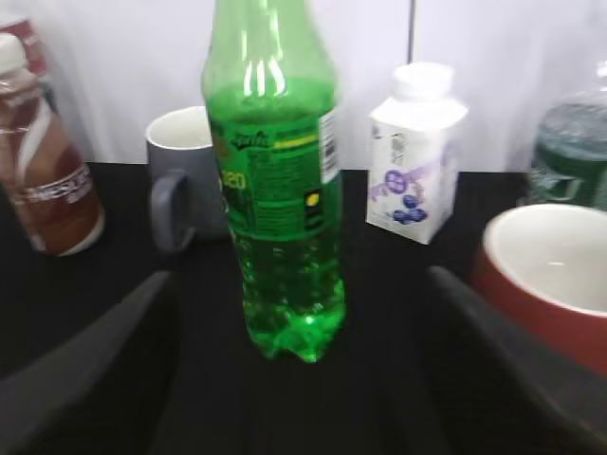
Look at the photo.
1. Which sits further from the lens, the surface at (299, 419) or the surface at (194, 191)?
The surface at (194, 191).
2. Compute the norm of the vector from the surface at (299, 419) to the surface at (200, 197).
About 19.4 centimeters.
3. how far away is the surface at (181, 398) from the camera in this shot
About 28.3 centimeters.
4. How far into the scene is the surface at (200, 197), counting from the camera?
About 38.3 centimeters.
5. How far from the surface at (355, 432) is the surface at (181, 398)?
About 10.6 centimeters.
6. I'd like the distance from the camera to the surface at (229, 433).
About 26.1 centimeters.
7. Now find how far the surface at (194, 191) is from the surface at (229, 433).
About 18.9 centimeters.
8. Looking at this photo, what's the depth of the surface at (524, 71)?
About 44.6 centimeters.
